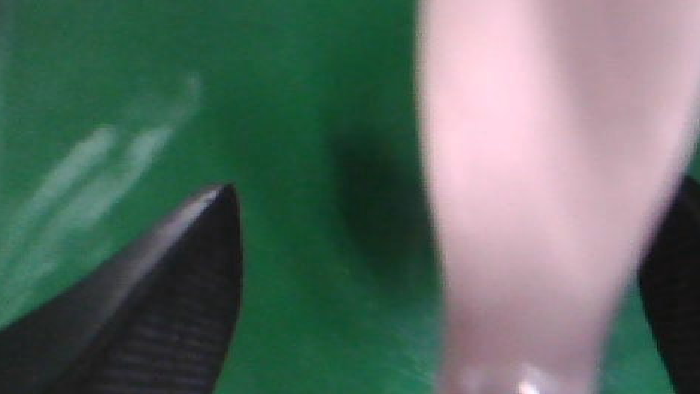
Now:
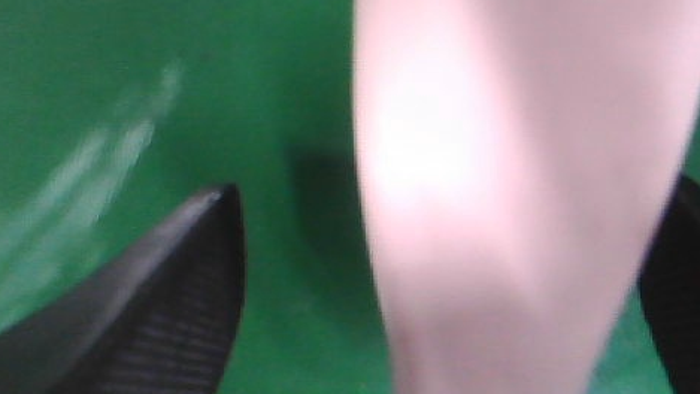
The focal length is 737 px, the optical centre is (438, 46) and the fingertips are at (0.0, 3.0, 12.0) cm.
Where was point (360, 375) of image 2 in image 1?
[392, 361]
